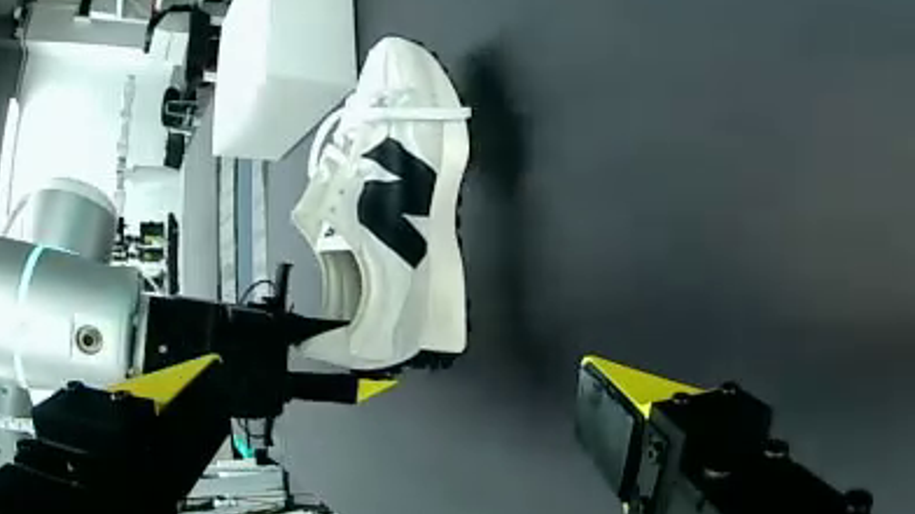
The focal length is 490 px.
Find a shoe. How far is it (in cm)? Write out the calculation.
Position in the image: (386, 162)
Edges: (300, 202), (456, 205)
Span in pixels = sqrt((456 - 300)**2 + (205 - 202)**2) = 156 px
Physical span ~ 12.6 cm
Distance from the camera = focal length * physical span / span in pixels = 490 * 12.6 / 156 = 39.6 cm
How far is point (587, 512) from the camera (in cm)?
31.1
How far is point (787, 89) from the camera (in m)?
0.219
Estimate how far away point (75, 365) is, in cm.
23.1
